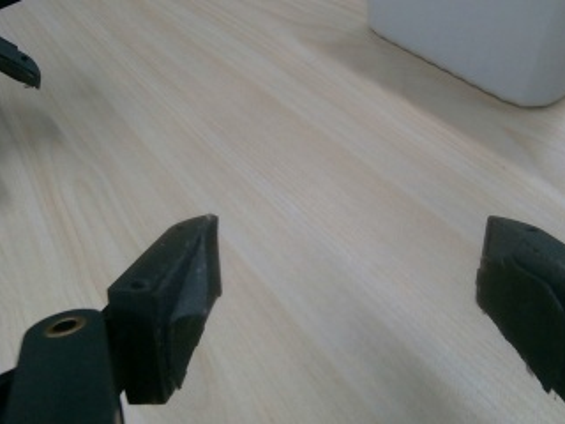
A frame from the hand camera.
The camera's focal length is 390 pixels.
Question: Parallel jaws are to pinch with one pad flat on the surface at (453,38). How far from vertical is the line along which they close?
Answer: Approximately 88°.

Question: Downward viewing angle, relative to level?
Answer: Approximately 54°.

